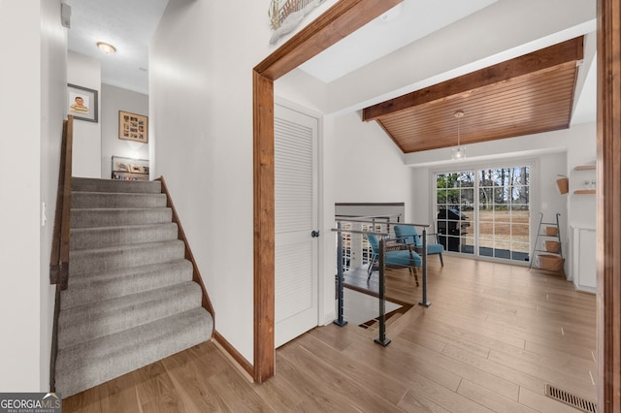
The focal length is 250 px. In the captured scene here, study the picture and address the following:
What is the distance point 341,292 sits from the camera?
2.62 m

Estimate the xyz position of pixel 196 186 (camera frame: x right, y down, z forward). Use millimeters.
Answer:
(-1124, -196, 2484)

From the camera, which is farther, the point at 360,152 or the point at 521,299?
the point at 360,152

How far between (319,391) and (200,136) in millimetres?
2329

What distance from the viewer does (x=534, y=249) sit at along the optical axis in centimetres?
497

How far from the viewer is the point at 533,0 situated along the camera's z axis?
5.23 ft

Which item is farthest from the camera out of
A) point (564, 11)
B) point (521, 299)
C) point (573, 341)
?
point (521, 299)

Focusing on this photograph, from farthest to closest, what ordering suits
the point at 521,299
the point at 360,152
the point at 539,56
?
the point at 360,152 > the point at 521,299 > the point at 539,56

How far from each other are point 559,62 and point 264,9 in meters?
2.97

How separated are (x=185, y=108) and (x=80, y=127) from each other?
2.93 meters

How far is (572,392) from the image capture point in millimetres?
1688

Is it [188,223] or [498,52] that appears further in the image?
[188,223]

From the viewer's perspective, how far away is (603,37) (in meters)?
0.60

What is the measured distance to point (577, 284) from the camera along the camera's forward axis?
3658mm

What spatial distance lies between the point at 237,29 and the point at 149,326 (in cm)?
240

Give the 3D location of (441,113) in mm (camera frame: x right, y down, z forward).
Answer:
(2447, -1725, 4691)

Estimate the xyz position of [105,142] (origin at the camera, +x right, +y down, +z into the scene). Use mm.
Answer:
(-4131, -1279, 5074)

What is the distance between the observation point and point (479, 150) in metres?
5.16

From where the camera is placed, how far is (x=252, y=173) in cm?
173

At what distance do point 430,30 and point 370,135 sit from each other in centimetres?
320

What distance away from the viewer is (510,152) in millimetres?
4793

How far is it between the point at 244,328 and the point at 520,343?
96.0 inches

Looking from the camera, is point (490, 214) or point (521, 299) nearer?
point (521, 299)
